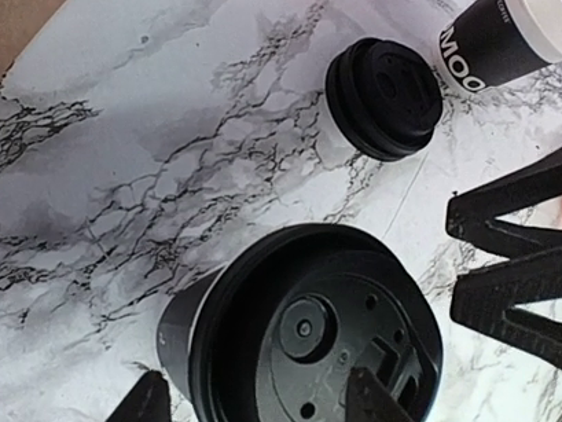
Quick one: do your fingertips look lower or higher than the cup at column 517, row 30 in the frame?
Lower
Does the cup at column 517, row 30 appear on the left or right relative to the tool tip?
Right
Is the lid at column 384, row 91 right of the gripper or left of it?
Right
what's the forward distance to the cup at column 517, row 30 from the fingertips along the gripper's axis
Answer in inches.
9.6in
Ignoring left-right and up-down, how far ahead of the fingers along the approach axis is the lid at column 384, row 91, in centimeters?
22.4cm
